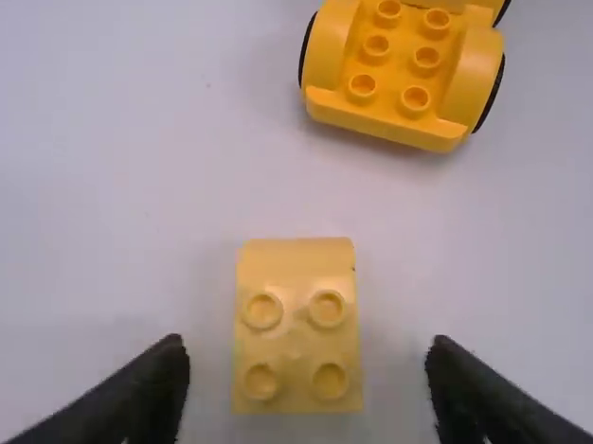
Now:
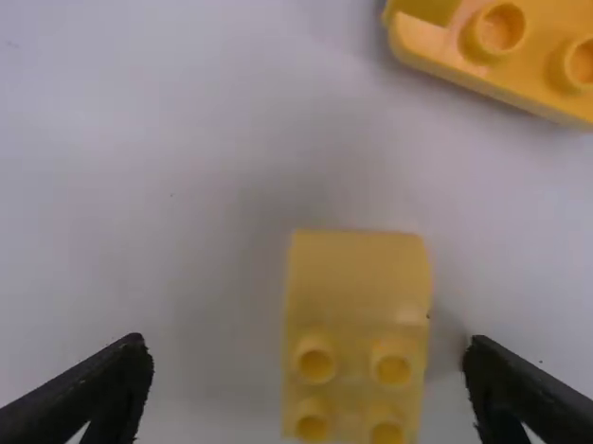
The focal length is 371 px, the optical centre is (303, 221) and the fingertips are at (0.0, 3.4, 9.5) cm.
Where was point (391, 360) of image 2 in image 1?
[327, 299]
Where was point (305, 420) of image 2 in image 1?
[255, 370]
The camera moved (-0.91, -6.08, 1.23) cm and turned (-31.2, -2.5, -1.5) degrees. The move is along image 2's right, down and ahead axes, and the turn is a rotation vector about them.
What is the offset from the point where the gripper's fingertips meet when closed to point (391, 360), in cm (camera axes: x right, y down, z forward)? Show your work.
Match in image 1: (327, 299)
Lens distortion: small
With the camera's turn undone = (327, 299) rotated by (31.2, 2.5, 1.5) degrees = (346, 92)
Parallax in y = 92 − 360 = -268 px
Pixels from centre = 92 − 221 = -129 px
Depth = (focal length × move down − pixels from centre × move ahead) ÷ parallax = (371 × (-6.08) − (-129) × 1.23) ÷ (-268) = (-2255.68 − (-158.67)) ÷ (-268) = -2097.01 ÷ (-268) = 7.8 cm
Right of the camera = (x − centre x) × depth ÷ focal length = (391 − 303) × 7.8 ÷ 371 = 1.9 cm
Down from the camera = (y − centre y) × depth ÷ focal length = (360 − 221) × 7.8 ÷ 371 = 2.9 cm
Offset = (right, down, depth) − fingertips = (1.9, 2.9, 7.8) − (0.0, 3.4, 9.5) = (1.9, -0.5, -1.7) cm
If I closed now, would that point be between the fingertips? maybe
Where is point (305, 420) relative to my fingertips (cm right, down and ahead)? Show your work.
Match in image 1: (255, 370)
Lens distortion: small
With the camera's turn undone = (255, 370) rotated by (31.2, 2.5, 1.5) degrees = (273, 159)
Parallax in y = 159 − 420 = -261 px
Pixels from centre = 159 − 221 = -62 px
Depth = (focal length × move down − pixels from centre × move ahead) ÷ parallax = (371 × (-6.08) − (-62) × 1.23) ÷ (-261) = (-2255.68 − (-76.26)) ÷ (-261) = -2179.42 ÷ (-261) = 8.4 cm
Right of the camera = (x − centre x) × depth ÷ focal length = (305 − 303) × 8.4 ÷ 371 = 0.0 cm
Down from the camera = (y − centre y) × depth ÷ focal length = (420 − 221) × 8.4 ÷ 371 = 4.5 cm
Offset = (right, down, depth) − fingertips = (0.0, 4.5, 8.4) − (0.0, 3.4, 9.5) = (0.0, 1.1, -1.1) cm
If I closed now, would that point be between the fingertips? yes
